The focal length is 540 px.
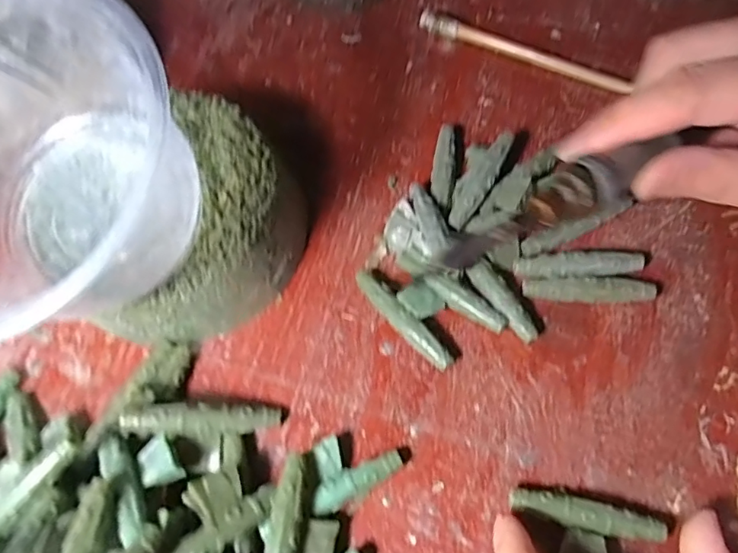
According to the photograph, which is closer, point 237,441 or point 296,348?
point 237,441

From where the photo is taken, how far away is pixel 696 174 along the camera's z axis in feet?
0.607

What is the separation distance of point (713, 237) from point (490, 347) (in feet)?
0.390

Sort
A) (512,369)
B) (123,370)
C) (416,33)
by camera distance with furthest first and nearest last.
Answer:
(416,33) > (123,370) > (512,369)

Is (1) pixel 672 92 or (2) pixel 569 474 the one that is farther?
(2) pixel 569 474

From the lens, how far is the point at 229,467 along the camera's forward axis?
0.203 metres

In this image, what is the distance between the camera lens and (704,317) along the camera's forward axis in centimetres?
21.9

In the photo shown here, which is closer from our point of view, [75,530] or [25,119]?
[75,530]

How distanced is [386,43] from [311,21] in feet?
0.150

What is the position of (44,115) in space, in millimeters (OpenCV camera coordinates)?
(-122, -61, 222)

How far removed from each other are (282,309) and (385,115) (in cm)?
11.7

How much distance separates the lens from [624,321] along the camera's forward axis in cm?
22.3

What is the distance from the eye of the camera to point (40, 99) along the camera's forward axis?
0.215 meters

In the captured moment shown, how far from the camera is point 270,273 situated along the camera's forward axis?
237 millimetres

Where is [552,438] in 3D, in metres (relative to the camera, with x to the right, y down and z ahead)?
(0.074, 0.065, 0.207)

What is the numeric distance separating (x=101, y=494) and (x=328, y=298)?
0.110 metres

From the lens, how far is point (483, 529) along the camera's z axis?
0.197 metres

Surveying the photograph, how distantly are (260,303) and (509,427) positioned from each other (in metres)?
0.119

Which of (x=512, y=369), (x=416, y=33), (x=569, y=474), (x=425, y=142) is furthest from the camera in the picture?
(x=416, y=33)

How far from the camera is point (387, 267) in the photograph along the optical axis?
0.813ft

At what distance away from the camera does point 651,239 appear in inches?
9.38

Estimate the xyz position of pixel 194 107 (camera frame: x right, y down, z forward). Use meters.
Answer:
(-0.073, -0.072, 0.242)

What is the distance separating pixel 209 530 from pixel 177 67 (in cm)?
24.3
